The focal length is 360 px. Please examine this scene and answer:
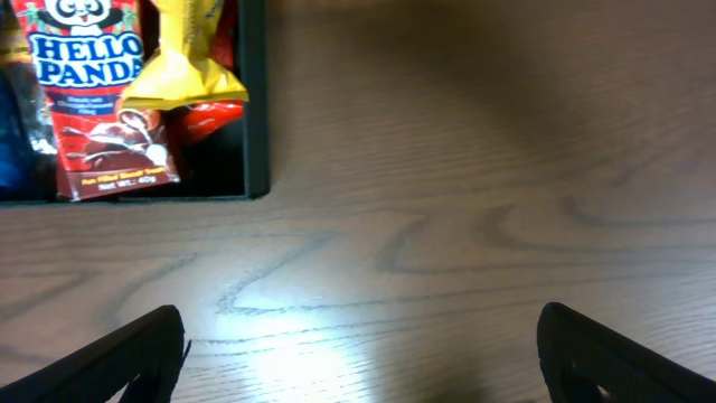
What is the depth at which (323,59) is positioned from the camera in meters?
0.30

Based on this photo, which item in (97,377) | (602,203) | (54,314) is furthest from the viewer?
(602,203)

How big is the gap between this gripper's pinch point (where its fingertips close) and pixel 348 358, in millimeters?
246

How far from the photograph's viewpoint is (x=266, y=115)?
28.9 centimetres

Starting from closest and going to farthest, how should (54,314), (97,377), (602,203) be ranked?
(97,377), (54,314), (602,203)

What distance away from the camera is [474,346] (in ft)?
1.07

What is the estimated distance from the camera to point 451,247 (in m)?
0.32

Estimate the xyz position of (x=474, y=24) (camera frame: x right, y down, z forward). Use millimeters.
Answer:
(102, -149, 306)

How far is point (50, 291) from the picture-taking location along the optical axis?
291 mm

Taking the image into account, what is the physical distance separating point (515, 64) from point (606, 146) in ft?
0.37

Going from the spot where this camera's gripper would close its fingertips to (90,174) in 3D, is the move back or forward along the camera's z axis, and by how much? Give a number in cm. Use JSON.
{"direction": "forward", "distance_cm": 11.2}

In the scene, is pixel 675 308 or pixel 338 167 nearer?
pixel 338 167

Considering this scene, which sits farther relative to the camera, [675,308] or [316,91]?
[675,308]

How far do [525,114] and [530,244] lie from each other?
0.12 m

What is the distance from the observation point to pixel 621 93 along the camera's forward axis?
0.32 m

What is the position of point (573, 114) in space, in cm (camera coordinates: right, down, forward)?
(19.4, -7.6, 32.0)

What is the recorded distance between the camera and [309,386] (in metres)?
0.32

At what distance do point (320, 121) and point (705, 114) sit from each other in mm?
352

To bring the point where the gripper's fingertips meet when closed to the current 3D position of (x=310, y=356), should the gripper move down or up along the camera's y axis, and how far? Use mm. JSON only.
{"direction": "down", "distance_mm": 101}

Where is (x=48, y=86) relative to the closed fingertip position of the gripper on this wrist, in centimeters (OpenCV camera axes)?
(-16.3, -9.5, 9.6)

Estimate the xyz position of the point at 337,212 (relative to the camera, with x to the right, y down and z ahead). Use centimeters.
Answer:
(-1.5, 1.0, 30.7)

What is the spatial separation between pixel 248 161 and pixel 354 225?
11.9 centimetres

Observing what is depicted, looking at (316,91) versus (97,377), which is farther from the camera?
(316,91)

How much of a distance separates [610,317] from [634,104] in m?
0.20

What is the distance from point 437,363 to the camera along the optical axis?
1.067 feet

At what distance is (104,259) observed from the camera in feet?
0.96

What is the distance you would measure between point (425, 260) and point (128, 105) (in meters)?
0.24
